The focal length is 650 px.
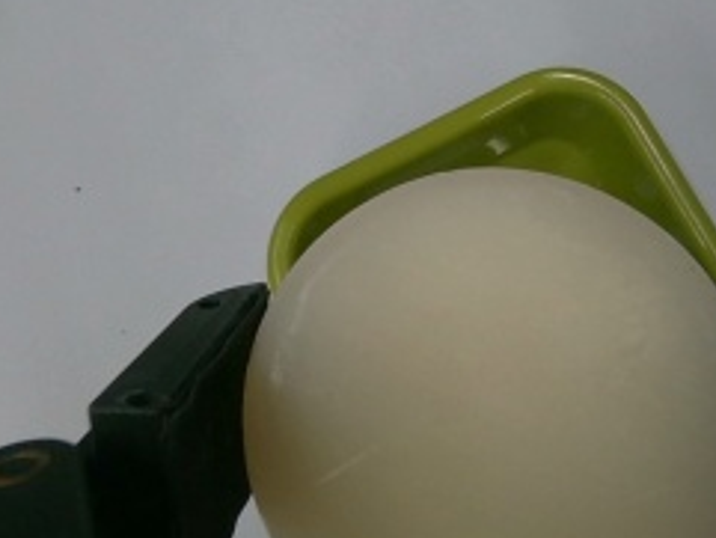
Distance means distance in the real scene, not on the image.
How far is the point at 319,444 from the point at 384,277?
0.82 inches

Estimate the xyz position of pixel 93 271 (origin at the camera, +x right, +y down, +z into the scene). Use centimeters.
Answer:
(-7.4, 0.1, 19.1)

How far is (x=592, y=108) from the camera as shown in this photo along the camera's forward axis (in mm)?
140

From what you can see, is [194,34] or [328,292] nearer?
[328,292]

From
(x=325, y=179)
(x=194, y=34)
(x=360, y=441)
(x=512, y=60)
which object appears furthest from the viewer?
(x=194, y=34)

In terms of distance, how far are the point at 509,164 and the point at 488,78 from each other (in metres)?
0.034

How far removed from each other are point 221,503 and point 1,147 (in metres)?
0.168

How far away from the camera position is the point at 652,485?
7.0cm

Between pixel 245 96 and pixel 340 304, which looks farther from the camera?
pixel 245 96

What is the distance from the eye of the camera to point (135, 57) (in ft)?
0.662

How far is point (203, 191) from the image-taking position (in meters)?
0.189

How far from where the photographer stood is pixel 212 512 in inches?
3.00

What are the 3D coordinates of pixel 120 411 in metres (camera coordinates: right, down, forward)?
(-0.023, 0.014, 0.066)

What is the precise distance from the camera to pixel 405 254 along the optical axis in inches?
3.00

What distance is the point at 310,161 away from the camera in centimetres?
18.5

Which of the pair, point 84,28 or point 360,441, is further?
point 84,28

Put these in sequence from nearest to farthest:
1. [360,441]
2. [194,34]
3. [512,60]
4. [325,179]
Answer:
[360,441] < [325,179] < [512,60] < [194,34]

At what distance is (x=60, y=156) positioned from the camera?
0.657ft

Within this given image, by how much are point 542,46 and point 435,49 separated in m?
0.030

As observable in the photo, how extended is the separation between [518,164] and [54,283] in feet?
0.440

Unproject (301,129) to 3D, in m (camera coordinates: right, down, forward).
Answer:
(-0.016, -0.040, 0.187)

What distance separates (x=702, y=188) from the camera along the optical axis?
0.534 ft
